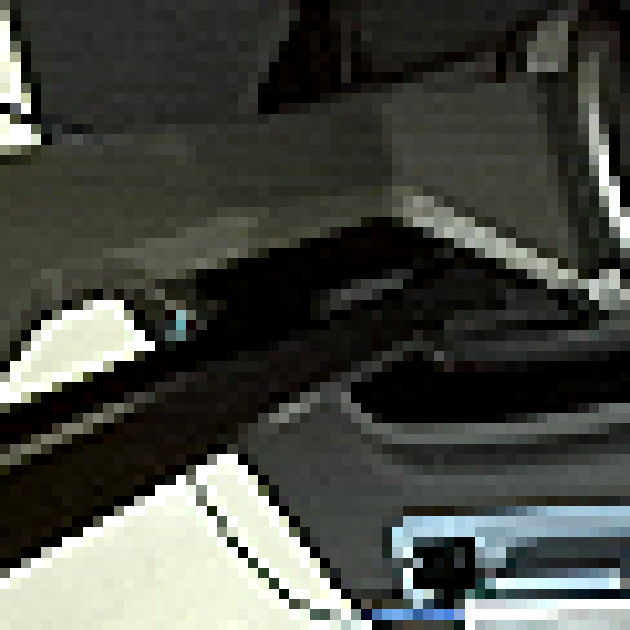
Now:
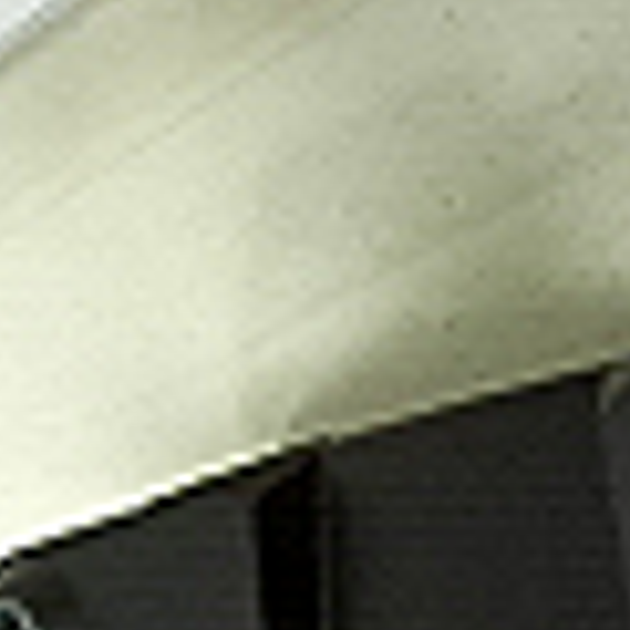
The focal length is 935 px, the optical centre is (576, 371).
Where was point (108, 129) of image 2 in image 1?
out of view
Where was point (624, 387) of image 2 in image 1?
out of view
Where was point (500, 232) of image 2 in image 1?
out of view
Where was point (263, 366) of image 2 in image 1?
out of view
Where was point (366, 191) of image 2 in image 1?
out of view
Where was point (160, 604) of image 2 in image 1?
out of view
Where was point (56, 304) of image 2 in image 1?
out of view
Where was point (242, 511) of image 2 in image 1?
out of view
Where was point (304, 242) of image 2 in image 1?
out of view
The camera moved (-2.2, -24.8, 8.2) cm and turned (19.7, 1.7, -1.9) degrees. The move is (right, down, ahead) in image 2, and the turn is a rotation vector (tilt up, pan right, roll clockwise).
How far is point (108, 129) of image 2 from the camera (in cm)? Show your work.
Match in image 1: out of view, so can't triangulate
Estimated depth ~ 89.2 cm
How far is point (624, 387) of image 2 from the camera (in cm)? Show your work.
Match in image 1: out of view, so can't triangulate
Estimated depth ~ 39.1 cm
